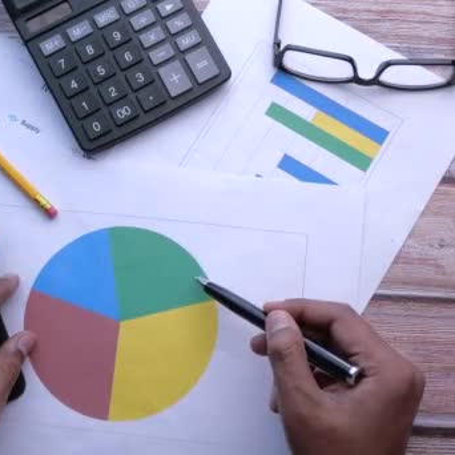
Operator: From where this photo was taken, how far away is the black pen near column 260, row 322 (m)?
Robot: 0.861
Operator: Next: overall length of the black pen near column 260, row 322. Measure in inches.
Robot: 5.2
